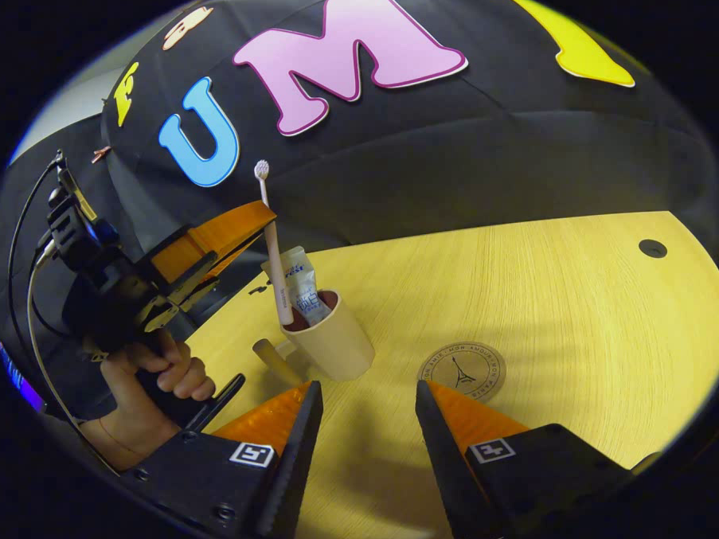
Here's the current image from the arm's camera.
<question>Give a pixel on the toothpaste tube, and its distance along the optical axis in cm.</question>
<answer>[300, 287], 27.8 centimeters</answer>
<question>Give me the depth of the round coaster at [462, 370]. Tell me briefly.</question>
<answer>The round coaster at [462, 370] sits 21.8 centimeters from the camera.</answer>
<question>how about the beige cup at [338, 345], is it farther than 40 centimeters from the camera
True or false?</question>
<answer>False</answer>
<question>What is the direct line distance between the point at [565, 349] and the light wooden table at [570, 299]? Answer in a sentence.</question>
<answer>A straight line from the point at [565, 349] to the light wooden table at [570, 299] would be 7.7 centimeters long.</answer>
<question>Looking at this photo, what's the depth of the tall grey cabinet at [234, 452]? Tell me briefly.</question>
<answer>I don't see a tall grey cabinet.</answer>
